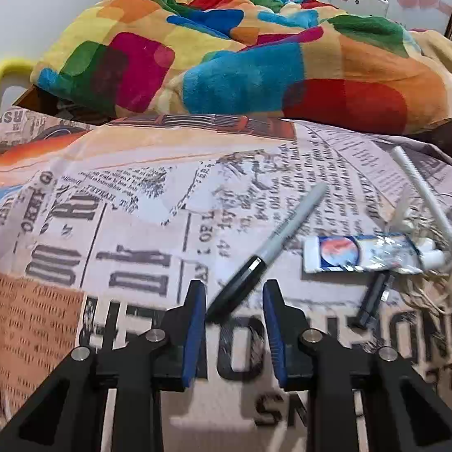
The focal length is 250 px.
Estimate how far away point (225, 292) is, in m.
0.15
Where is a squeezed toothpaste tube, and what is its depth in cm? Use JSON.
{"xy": [358, 253], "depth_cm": 14.8}
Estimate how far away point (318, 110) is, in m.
0.29
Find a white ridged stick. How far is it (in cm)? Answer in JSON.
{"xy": [422, 194], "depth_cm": 13.7}
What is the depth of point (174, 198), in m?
0.19
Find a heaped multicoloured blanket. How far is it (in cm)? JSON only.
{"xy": [235, 62], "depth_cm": 28.9}
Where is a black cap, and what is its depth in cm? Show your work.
Location: (240, 286)
Opposite edges: (207, 322), (262, 260)
Apparent size = sqrt((262 - 207)^2 + (322 - 260)^2) = 83 px
Physical size ≈ 5.1 cm
Depth = focal length * physical size / apparent size = 250 * 5.1 / 83 = 15.4 cm
